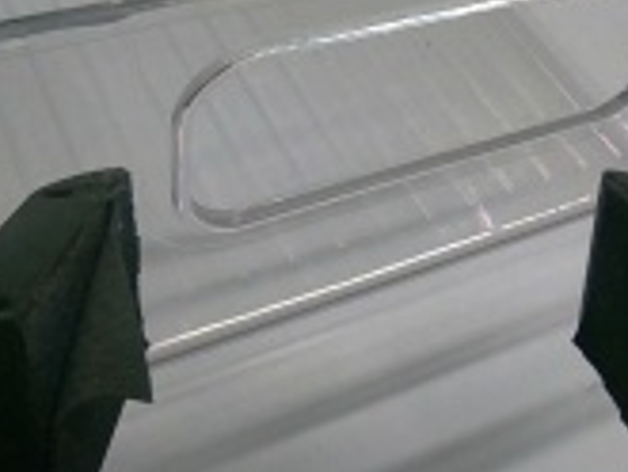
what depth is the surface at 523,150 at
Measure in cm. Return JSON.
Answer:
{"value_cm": 18.6}
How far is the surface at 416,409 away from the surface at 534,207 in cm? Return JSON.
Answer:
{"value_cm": 5.7}
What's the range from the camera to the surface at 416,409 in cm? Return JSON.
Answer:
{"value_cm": 14.7}
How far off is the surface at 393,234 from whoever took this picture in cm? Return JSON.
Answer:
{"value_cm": 16.9}
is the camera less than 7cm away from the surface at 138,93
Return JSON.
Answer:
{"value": false}
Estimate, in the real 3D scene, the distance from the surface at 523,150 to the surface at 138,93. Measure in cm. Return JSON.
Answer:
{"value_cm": 11.4}
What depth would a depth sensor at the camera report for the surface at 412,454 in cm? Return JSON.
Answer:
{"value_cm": 14.1}
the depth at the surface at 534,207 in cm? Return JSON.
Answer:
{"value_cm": 17.8}
